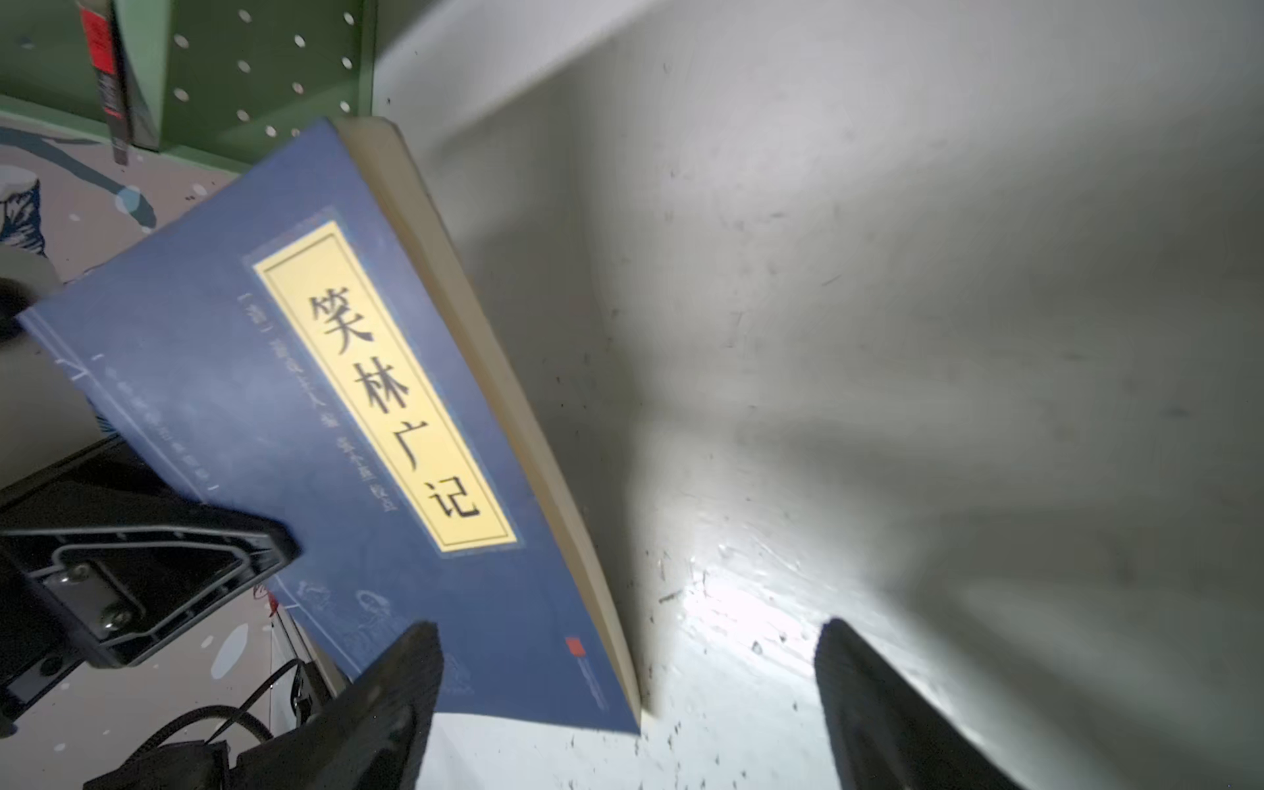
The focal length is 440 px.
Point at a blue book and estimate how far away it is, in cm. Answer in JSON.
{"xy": [278, 343], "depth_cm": 11.9}
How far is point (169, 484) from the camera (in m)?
0.158
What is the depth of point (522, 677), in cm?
16.4
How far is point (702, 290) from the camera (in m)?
0.139
